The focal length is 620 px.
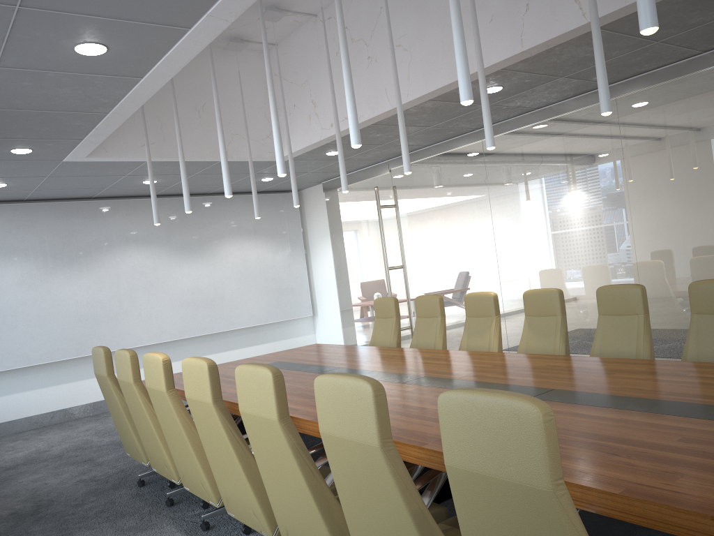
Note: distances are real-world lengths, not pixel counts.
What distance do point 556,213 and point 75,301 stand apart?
7.33 meters

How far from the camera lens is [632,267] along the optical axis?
23.0 ft

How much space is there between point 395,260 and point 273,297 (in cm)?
280

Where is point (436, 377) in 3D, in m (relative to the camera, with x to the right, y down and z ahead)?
(0.62, 0.86, 4.86)

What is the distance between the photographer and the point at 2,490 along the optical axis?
6.44 meters

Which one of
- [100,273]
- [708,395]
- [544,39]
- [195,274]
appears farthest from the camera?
[195,274]

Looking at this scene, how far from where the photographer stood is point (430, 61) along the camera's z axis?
6.19 m

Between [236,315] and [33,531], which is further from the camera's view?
[236,315]

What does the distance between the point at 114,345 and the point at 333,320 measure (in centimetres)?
402

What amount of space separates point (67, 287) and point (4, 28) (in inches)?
266

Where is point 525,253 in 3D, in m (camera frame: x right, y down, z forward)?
(2.22, -0.19, 8.17)

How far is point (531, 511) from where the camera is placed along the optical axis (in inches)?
72.3

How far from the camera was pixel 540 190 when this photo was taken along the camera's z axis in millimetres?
7873

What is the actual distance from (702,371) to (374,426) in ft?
8.72

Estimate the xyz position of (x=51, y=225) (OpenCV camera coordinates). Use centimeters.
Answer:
(-476, -67, 966)

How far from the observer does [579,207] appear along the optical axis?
7.46 metres

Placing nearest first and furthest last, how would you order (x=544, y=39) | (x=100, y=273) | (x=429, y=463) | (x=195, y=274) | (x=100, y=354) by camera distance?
(x=429, y=463) → (x=544, y=39) → (x=100, y=354) → (x=100, y=273) → (x=195, y=274)

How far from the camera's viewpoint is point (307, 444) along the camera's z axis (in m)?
6.70

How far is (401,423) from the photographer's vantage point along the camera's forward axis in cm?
363

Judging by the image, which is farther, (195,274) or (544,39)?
(195,274)

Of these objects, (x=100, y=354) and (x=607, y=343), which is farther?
(x=100, y=354)

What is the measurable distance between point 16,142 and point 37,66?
2.24 metres

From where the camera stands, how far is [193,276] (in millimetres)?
10951
